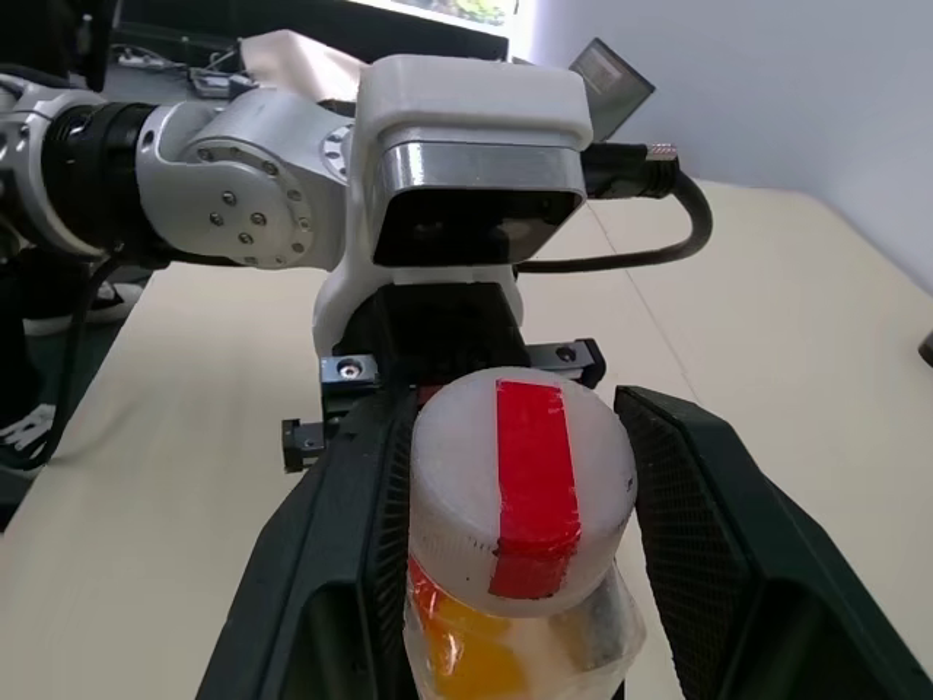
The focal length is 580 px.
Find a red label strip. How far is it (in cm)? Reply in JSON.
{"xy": [540, 518], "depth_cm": 8.3}
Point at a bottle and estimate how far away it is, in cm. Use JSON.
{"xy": [519, 611], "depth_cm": 9.1}
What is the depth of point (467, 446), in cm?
8.5
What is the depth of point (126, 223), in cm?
21.7
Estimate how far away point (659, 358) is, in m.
0.43
